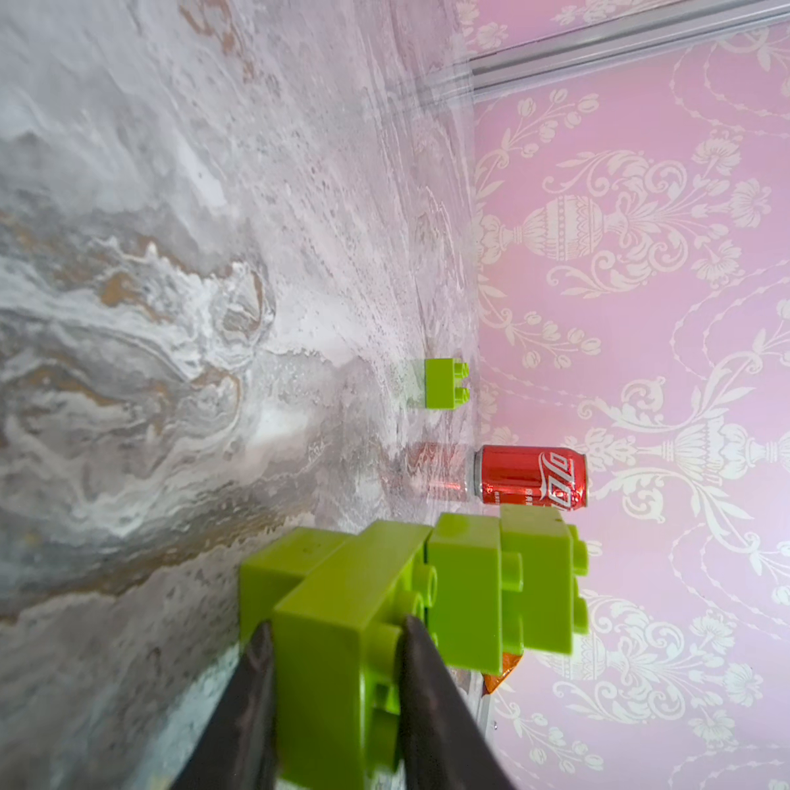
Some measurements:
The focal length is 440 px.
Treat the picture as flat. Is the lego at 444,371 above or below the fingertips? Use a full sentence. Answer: In the picture, the lego at 444,371 is above the fingertips.
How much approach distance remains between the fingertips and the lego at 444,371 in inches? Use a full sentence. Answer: Projected onto the approach axis, the distance from the fingertips to the lego at 444,371 comes to 8.1 in.
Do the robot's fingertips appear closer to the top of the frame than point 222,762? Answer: Yes.
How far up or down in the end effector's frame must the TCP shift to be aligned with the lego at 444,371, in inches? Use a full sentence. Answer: The TCP, moving up or down in gripper coordinates to center on the lego at 444,371, needs to go 1.4 in down.
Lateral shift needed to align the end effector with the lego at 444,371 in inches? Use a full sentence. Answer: The off-center distance of the lego at 444,371 from the gripper centerline is 2.7 in to the right.
